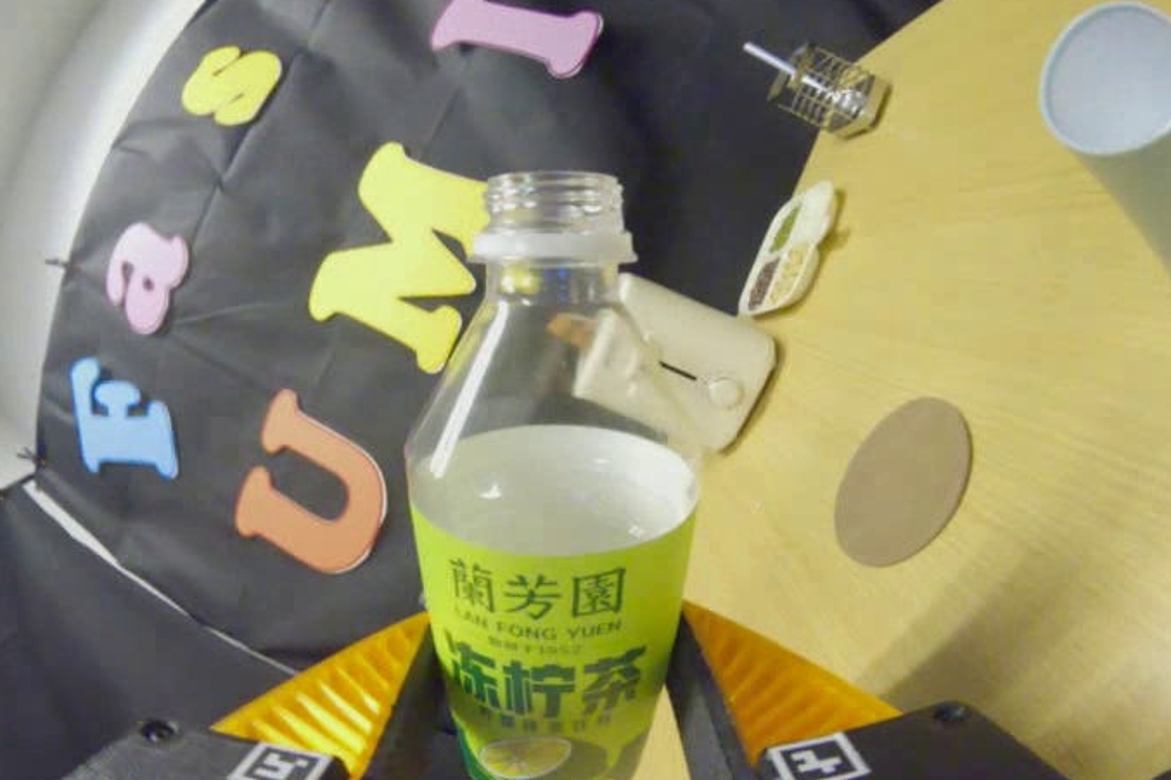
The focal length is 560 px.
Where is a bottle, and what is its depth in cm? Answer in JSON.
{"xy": [554, 450], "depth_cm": 9.4}
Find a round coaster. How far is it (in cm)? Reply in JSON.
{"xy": [908, 467], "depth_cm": 27.6}
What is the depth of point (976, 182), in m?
0.294
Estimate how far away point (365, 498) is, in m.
0.865
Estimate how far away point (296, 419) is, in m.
0.866
